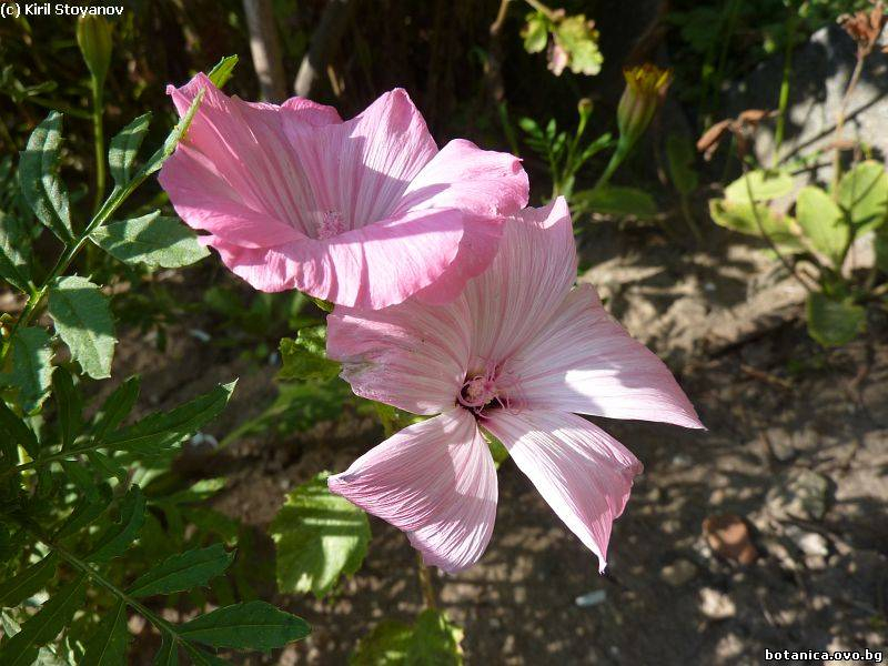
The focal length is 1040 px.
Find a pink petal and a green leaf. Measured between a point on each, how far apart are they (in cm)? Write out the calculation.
Pink petal: pixel (356, 261), depth ≈ 20.4 cm
Green leaf: pixel (245, 627), depth ≈ 23.1 cm
Offset across the image ≈ 8.4 cm
Depth offset = 23.1 - 20.4 = 2.7 cm
Total distance = √(offset across the image² + depth offset²) = √(8.4² + 2.7²) = 8.8 cm
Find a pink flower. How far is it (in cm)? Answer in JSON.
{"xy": [501, 395], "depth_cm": 25.2}
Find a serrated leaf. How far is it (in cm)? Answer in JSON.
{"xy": [46, 178], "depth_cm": 23.4}
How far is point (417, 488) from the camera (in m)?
0.223
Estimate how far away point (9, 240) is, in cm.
23.1
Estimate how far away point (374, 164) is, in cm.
24.4
